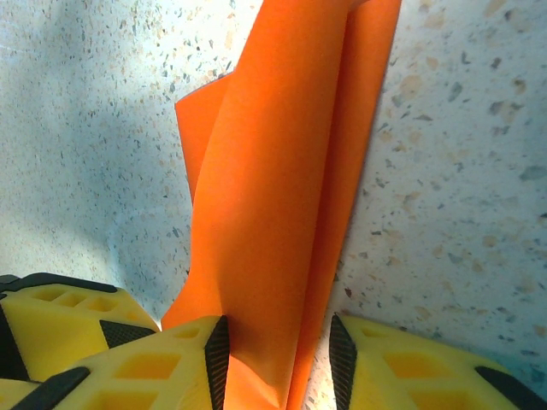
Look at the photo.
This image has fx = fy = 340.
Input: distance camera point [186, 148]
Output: 0.125 m.
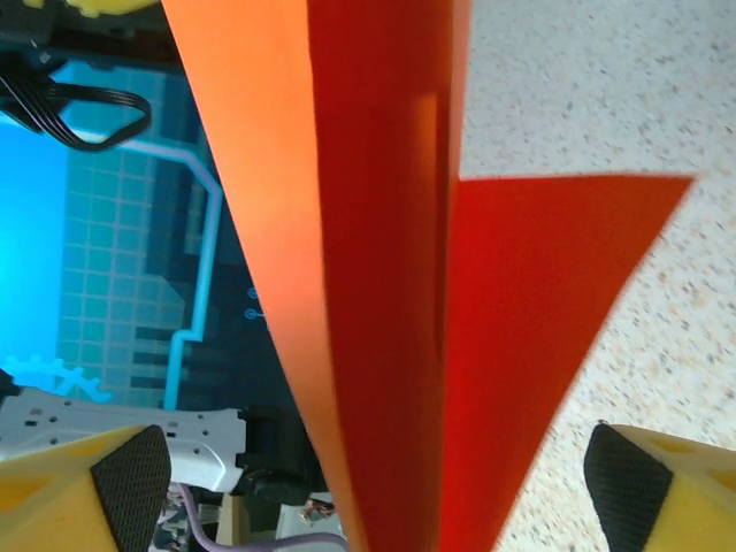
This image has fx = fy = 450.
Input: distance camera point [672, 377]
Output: 0.198 m.
